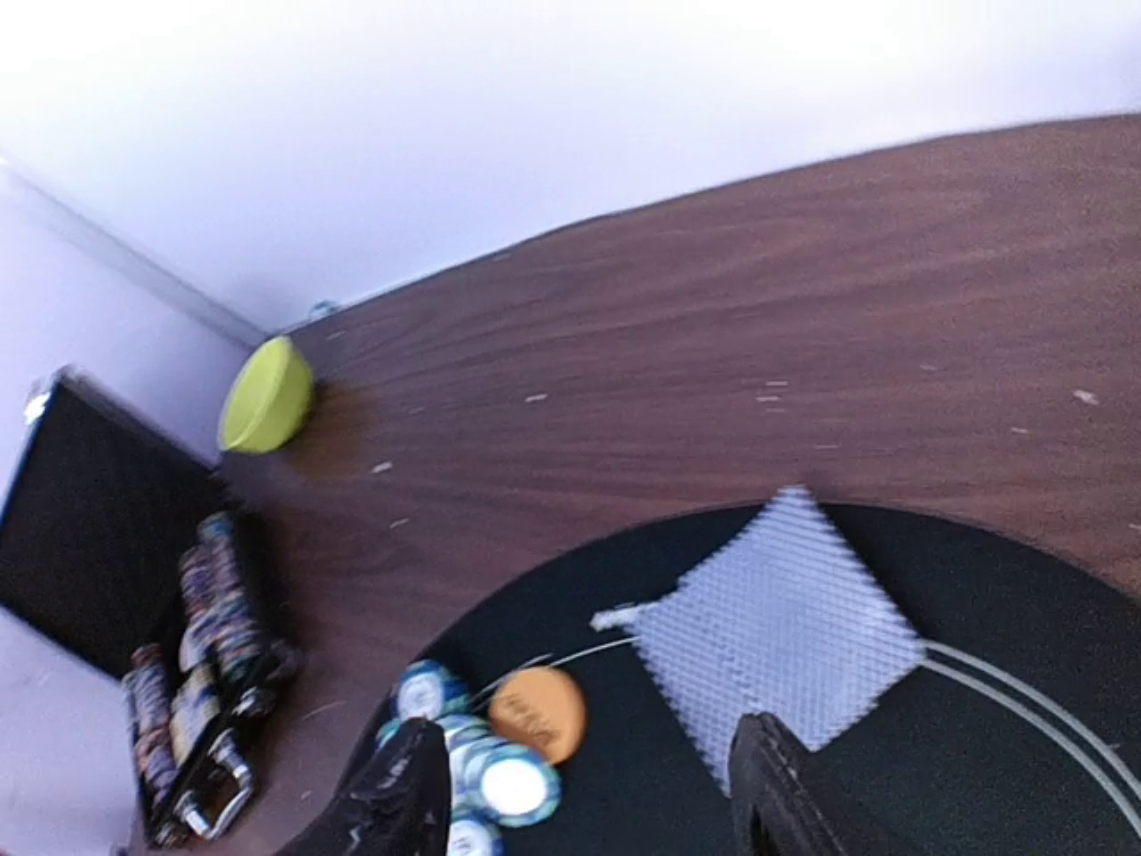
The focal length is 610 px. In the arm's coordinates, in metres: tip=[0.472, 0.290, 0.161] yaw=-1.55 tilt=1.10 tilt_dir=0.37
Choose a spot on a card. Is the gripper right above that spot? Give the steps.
Card: at (781, 625)
Where the gripper would land: (805, 745)
Error right in the image ≈ 0.000 m
Error up in the image ≈ 0.045 m
Image right, in the arm's axes = (cos(yaw), sin(yaw)) = (cos(-1.55), sin(-1.55)) = (0.021, -1.000)
Image up, in the arm's axes = (-sin(yaw), cos(yaw)) = (1.000, 0.021)
Move = error right · image right + error up · image up = 0.000 · (0.021, -1.000) + 0.045 · (1.000, 0.021) = (0.045, 0.001) m
Target = tip + move = (0.472, 0.290) + (0.045, 0.001) = (0.517, 0.291) m
Distance to move = √(0.045² + 0.001²) = 0.045 m
Lined up (within 0.02 m)? 0.045 ≥ 0.02, so no
